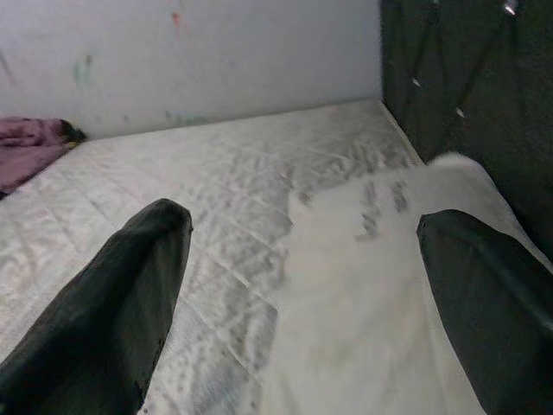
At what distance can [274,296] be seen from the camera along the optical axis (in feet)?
1.928

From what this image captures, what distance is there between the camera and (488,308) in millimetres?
72

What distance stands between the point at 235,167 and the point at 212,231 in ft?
0.995

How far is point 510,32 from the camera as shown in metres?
0.444

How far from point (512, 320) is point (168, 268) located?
0.237 feet

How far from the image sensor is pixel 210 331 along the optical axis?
1.793 ft

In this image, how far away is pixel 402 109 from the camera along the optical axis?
1.002m

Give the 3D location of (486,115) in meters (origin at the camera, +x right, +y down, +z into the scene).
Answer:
(0.313, -0.134, 0.525)

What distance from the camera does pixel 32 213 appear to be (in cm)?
100.4

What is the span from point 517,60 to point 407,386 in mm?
410

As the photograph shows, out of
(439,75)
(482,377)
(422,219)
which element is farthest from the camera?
(439,75)

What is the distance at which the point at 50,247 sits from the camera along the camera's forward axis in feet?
2.733

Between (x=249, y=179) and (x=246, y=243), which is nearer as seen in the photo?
(x=246, y=243)

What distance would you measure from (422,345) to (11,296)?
78.1 cm

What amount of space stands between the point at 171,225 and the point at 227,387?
0.452 metres

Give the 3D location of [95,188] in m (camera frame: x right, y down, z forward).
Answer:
(-0.560, -0.051, 1.073)

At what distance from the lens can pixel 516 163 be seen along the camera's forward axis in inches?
18.05

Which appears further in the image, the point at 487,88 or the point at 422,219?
the point at 487,88

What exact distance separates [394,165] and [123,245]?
0.871m

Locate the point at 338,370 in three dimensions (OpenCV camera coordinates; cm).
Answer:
(5.3, 14.6, 30.8)

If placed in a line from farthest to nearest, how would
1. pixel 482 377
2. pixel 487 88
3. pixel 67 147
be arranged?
pixel 67 147 → pixel 487 88 → pixel 482 377

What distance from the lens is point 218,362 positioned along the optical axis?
19.69 inches
